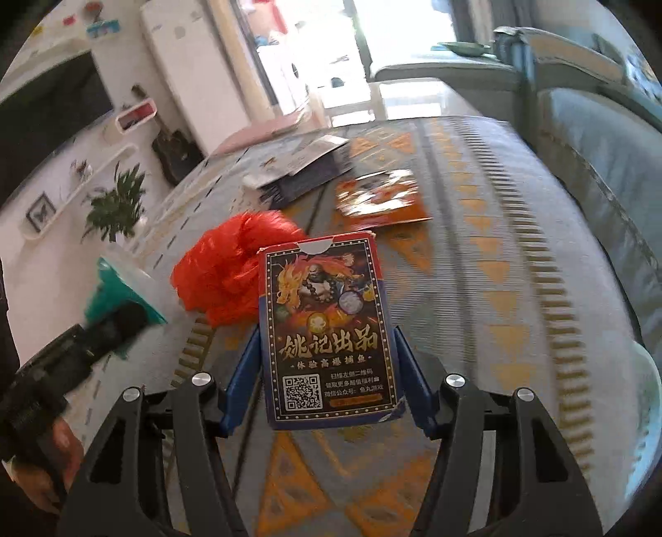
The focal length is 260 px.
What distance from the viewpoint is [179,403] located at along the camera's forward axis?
61 mm

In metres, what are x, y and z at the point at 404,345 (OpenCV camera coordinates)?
(0.030, 0.031, 0.098)

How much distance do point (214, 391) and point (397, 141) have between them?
0.376 metres

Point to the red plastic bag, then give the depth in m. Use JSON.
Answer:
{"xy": [232, 264], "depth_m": 0.177}

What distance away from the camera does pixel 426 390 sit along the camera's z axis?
0.073 metres

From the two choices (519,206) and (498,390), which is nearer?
(498,390)

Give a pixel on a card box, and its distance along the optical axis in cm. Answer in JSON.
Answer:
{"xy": [326, 330], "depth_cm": 10.3}

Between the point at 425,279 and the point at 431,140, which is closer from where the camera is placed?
the point at 425,279

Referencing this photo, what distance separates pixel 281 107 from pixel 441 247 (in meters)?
2.634

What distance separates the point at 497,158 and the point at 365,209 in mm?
205

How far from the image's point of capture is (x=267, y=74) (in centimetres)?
187.8

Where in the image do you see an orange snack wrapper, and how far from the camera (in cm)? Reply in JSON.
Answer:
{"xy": [381, 198], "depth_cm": 23.2}

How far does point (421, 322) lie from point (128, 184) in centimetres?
157.3

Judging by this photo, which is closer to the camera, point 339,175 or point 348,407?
point 348,407

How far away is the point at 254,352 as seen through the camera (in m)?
0.099

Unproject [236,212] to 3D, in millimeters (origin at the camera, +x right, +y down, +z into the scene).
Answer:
(-116, -69, 296)

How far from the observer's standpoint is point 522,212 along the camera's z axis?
0.186m

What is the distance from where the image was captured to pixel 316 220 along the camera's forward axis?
10.01 inches

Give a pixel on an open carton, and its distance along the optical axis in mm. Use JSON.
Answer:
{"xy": [298, 174], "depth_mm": 272}

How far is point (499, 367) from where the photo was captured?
117 millimetres

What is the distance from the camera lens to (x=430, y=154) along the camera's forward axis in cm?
28.8

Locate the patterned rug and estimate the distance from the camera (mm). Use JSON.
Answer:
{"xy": [475, 298], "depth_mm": 152}
